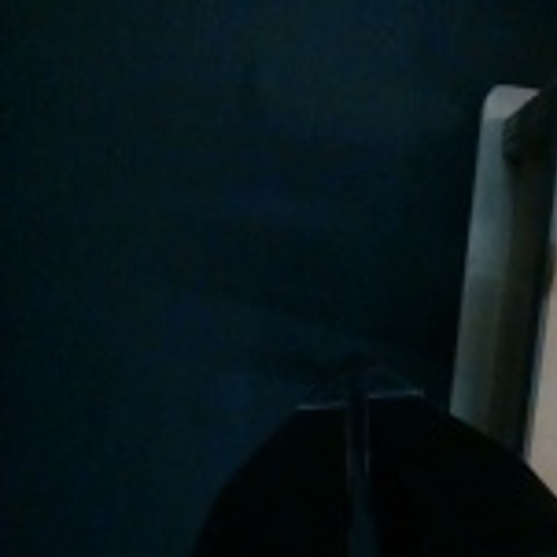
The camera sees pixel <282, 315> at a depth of 22.9 centimetres.
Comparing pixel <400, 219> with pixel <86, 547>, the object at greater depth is pixel <86, 547>.
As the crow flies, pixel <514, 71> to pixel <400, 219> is 5.9 centimetres.
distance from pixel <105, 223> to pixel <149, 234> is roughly 1.8 centimetres
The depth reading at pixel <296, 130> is 22.2 centimetres.
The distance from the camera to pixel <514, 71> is 20.8 centimetres.
